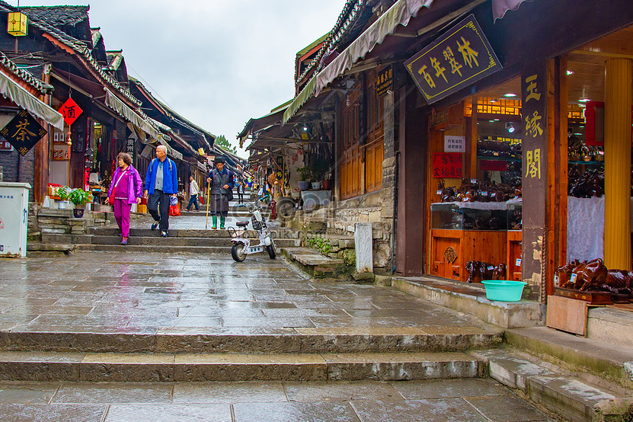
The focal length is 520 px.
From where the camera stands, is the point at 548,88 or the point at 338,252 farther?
the point at 338,252

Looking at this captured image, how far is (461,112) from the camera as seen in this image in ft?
26.0

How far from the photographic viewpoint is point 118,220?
11768 millimetres

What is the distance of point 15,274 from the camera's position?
24.6ft

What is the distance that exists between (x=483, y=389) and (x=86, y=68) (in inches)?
528

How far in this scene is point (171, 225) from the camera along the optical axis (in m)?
16.5

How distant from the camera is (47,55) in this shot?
13626 millimetres

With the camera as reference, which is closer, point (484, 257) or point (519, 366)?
point (519, 366)

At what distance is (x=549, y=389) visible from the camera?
12.4 ft

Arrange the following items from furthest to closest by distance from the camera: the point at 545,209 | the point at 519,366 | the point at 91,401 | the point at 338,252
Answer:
1. the point at 338,252
2. the point at 545,209
3. the point at 519,366
4. the point at 91,401

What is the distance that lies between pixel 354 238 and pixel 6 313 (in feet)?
16.7

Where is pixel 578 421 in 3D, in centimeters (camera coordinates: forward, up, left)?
(350, -138, -171)

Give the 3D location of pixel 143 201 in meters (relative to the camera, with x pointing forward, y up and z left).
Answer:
(19.14, 0.36, 6.51)

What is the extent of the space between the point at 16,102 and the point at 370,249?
19.7 feet

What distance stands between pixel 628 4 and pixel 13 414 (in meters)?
5.51

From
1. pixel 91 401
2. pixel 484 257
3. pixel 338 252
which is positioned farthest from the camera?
pixel 338 252

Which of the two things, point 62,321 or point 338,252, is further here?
point 338,252

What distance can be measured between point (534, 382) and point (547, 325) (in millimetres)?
1210

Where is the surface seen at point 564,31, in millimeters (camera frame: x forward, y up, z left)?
(5155, 1711, -2359)

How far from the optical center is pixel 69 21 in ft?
51.5

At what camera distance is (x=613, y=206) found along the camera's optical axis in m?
5.73

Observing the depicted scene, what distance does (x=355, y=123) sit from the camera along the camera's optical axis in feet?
38.8

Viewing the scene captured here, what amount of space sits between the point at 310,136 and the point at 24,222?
8.30m
